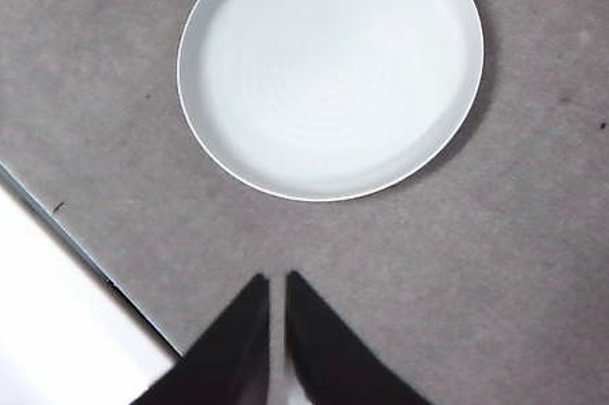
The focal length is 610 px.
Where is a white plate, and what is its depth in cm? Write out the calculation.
Pixel: (331, 60)
Endpoints: (178, 61), (481, 61)
Apparent span = 481 - 178 = 303 px
Actual span ~ 18.4 cm
Depth = focal length * actual span / apparent span = 610 * 18.4 / 303 = 37.0 cm
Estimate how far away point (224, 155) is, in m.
0.37
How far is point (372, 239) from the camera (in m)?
0.35
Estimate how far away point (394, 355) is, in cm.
32.6
